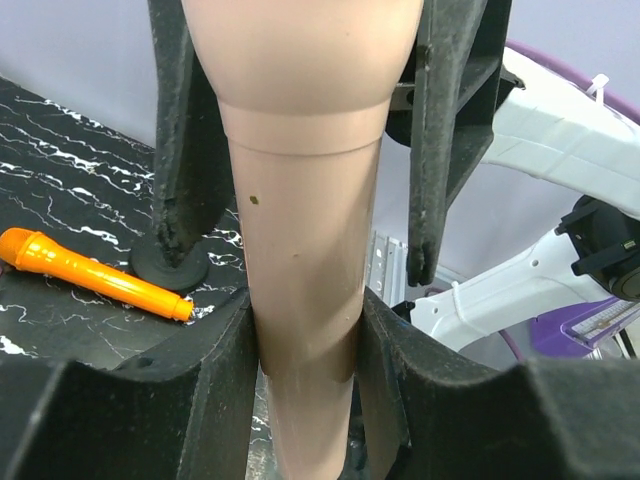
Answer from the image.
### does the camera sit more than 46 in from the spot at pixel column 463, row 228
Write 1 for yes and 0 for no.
0

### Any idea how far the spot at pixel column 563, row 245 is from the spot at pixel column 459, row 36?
roughly 14.1 in

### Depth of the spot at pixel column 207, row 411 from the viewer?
roughly 2.6 in

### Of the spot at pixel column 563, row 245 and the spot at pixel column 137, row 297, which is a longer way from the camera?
the spot at pixel column 137, row 297

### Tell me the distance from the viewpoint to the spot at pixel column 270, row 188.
roughly 3.0 in

